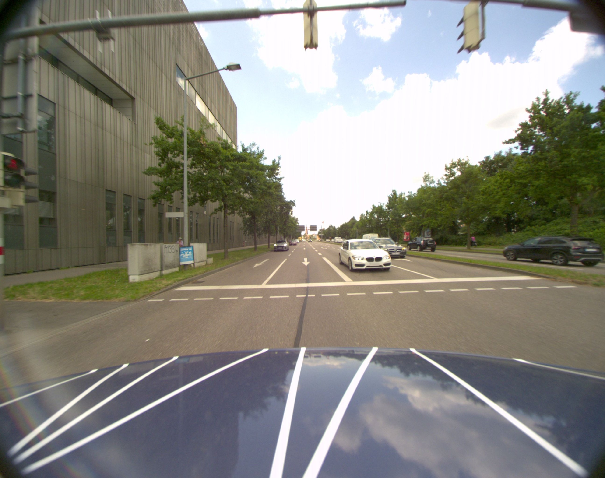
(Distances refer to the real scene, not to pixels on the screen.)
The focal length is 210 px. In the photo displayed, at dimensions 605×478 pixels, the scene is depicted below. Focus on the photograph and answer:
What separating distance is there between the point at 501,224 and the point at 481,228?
11.1 ft

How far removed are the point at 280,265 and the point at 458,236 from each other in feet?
111

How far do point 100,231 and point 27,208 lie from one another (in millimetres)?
11818

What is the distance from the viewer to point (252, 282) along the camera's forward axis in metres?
8.32

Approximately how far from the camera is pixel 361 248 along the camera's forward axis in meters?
12.2

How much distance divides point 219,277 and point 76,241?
9071 mm

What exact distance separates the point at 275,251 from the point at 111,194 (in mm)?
18051

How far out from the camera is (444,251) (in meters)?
25.0

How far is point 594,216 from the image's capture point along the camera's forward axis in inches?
884

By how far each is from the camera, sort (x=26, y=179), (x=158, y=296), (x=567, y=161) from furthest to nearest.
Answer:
(x=567, y=161), (x=158, y=296), (x=26, y=179)

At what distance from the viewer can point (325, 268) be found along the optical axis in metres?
11.7

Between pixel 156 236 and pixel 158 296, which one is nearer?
pixel 158 296

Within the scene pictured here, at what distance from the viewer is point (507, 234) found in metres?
32.0

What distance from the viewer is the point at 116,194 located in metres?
14.4

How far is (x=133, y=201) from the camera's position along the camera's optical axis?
51.8ft

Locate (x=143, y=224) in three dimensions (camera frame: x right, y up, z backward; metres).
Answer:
(-12.72, 1.36, -16.86)

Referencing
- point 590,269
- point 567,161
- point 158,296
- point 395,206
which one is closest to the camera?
point 158,296

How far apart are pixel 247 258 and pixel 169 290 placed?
990 centimetres

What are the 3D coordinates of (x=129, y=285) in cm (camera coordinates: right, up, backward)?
(-600, -153, -732)

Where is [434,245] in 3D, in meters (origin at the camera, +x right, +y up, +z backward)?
(14.03, -0.43, -22.85)

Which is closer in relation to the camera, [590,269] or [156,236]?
[590,269]

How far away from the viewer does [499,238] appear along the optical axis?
3017 centimetres

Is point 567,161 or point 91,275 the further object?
point 567,161
